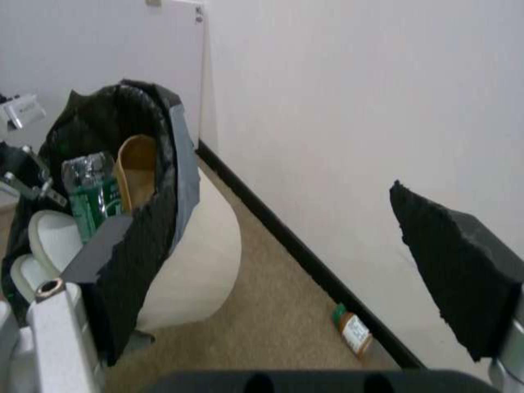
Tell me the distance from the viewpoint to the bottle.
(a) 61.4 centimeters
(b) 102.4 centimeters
a

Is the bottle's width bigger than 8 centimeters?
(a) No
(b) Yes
a

